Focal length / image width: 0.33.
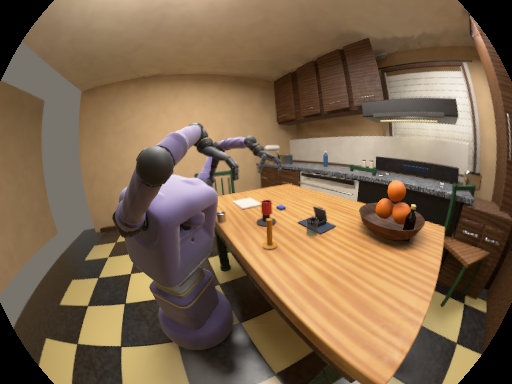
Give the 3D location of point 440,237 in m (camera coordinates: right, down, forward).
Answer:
(0.994, 0.245, 0.481)

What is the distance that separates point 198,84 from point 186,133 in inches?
130.93

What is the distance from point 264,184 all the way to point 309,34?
3028 mm

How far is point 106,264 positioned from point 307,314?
2518 millimetres

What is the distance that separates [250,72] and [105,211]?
4237mm

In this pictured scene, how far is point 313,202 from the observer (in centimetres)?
126.6

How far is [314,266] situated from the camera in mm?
552

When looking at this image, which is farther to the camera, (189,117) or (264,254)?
(189,117)

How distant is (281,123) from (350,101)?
1.884 m

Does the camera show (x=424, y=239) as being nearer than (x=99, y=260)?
Yes

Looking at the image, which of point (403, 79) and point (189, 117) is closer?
point (403, 79)

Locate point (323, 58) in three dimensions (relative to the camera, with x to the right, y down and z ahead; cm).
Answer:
(117.3, -232.1, 210.2)

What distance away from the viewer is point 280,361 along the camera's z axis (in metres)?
0.653

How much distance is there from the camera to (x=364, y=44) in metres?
1.379

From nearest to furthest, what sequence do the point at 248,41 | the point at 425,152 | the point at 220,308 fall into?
the point at 220,308 < the point at 425,152 < the point at 248,41

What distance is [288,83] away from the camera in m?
3.049

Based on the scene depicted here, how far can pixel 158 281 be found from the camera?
603mm

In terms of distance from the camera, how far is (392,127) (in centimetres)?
192.7

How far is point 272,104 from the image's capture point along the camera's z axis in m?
3.717

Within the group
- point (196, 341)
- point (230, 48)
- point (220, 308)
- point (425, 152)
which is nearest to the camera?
point (196, 341)

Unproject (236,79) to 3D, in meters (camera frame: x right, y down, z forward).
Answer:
(-0.439, -2.533, 3.179)

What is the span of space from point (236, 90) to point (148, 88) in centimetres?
190.2

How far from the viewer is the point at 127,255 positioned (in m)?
1.762
